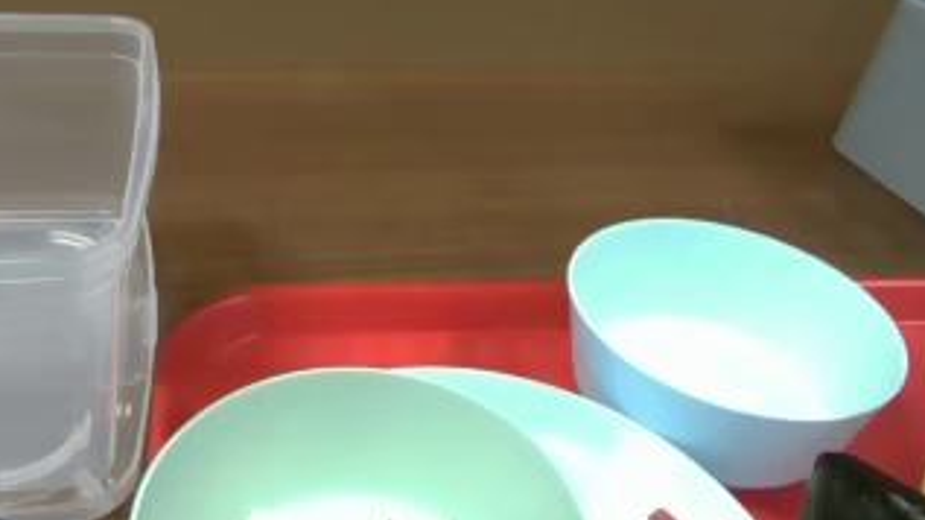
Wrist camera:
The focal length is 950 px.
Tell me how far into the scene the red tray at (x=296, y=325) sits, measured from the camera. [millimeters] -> 386 mm
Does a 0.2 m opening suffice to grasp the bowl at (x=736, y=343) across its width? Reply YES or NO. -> YES
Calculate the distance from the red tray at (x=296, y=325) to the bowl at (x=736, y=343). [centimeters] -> 18.4 cm
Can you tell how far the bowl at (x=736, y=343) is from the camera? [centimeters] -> 39.5 cm
